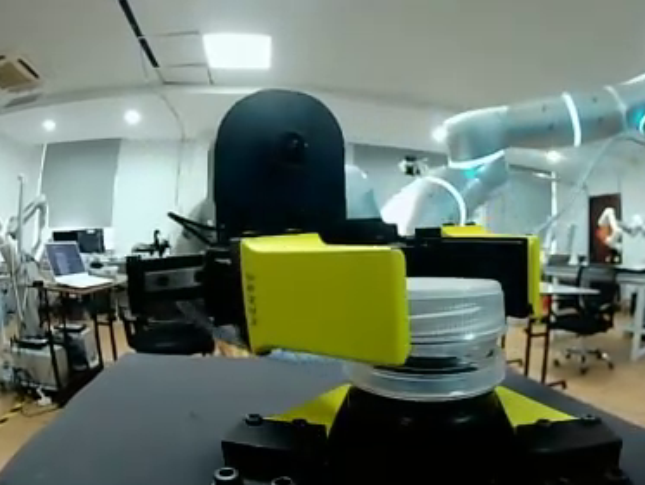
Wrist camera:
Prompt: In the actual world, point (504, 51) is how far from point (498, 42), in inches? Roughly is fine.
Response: About 5 inches.

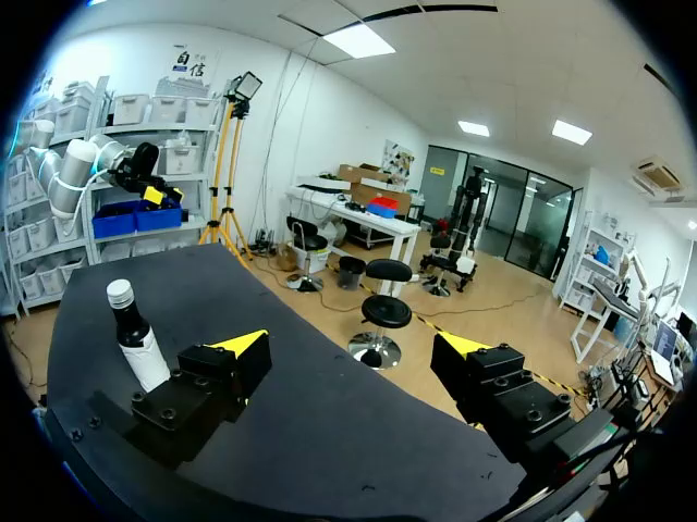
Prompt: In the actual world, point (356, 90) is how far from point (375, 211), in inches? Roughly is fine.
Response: About 90 inches.

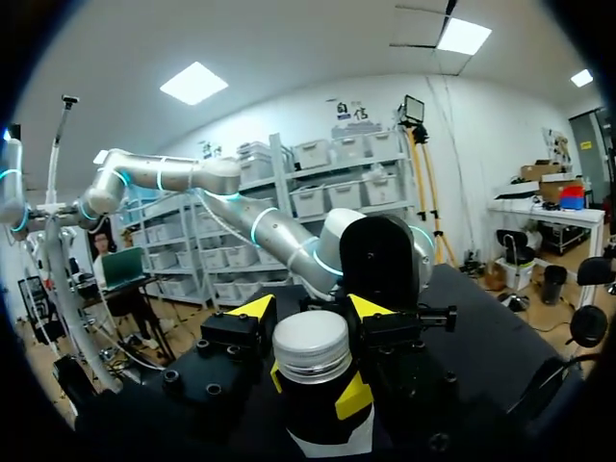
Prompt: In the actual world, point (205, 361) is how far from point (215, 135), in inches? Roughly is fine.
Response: About 123 inches.

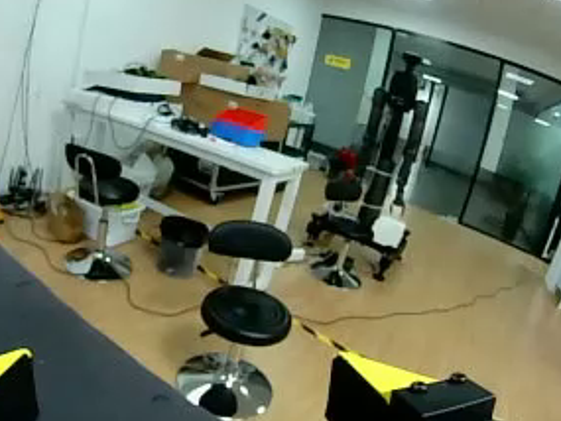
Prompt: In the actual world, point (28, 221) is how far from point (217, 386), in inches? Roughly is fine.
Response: About 67 inches.

